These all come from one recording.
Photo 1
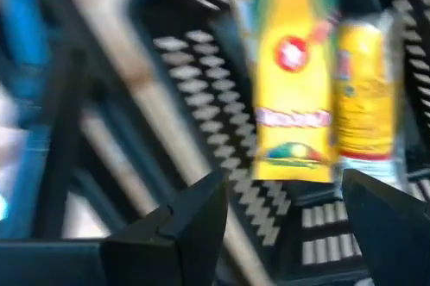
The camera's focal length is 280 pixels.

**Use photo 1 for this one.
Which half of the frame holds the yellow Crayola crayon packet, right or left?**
right

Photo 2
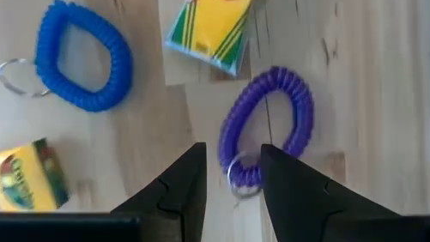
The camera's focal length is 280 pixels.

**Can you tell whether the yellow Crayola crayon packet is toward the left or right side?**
left

